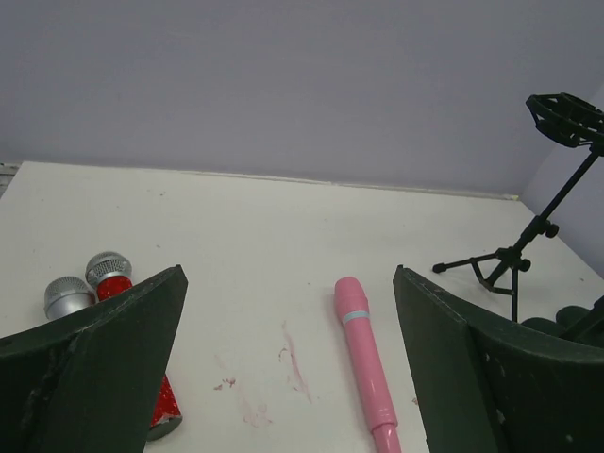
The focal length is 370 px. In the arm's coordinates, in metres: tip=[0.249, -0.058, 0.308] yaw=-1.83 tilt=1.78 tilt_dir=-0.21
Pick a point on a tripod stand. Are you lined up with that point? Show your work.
Tripod stand: at (573, 123)
Spot straight below the gripper: below the picture
Offset right in the picture: about 0.304 m
Offset up in the picture: about 0.282 m
Picture right, in the arm's axes = (cos(yaw), sin(yaw)) = (cos(-1.83), sin(-1.83)) = (-0.256, -0.967)
Picture up, in the arm's axes = (-sin(yaw), cos(yaw)) = (0.967, -0.256)
Move = offset right * picture right + offset up * picture up = 0.304 * (-0.256, -0.967) + 0.282 * (0.967, -0.256) = (0.195, -0.366) m
Target = tip + move = (0.249, -0.058) + (0.195, -0.366) = (0.444, -0.424) m
Distance to move = sqrt(0.195^2 + (-0.366)^2) = 0.415 m
Lined up (within 0.02 m)? 0.415 >= 0.02, so no
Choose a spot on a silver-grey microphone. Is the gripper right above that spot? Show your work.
Silver-grey microphone: at (68, 294)
Spot straight below the gripper: below the picture
Offset right in the picture: about -0.197 m
Offset up in the picture: about 0.167 m
Picture right, in the arm's axes = (cos(yaw), sin(yaw)) = (cos(-1.83), sin(-1.83)) = (-0.256, -0.967)
Picture up, in the arm's axes = (-sin(yaw), cos(yaw)) = (0.967, -0.256)
Move = offset right * picture right + offset up * picture up = -0.197 * (-0.256, -0.967) + 0.167 * (0.967, -0.256) = (0.212, 0.148) m
Target = tip + move = (0.249, -0.058) + (0.212, 0.148) = (0.461, 0.090) m
Distance to move = sqrt(0.212^2 + 0.148^2) = 0.259 m
Lined up (within 0.02 m)? 0.259 >= 0.02, so no
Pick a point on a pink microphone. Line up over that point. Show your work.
Pink microphone: at (351, 299)
Spot straight below the gripper: below the picture
Offset right in the picture: about 0.132 m
Offset up in the picture: about 0.229 m
Picture right, in the arm's axes = (cos(yaw), sin(yaw)) = (cos(-1.83), sin(-1.83)) = (-0.256, -0.967)
Picture up, in the arm's axes = (-sin(yaw), cos(yaw)) = (0.967, -0.256)
Move = offset right * picture right + offset up * picture up = 0.132 * (-0.256, -0.967) + 0.229 * (0.967, -0.256) = (0.188, -0.186) m
Target = tip + move = (0.249, -0.058) + (0.188, -0.186) = (0.437, -0.244) m
Distance to move = sqrt(0.188^2 + (-0.186)^2) = 0.264 m
Lined up before the move (within 0.02 m)? 0.264 >= 0.02, so no
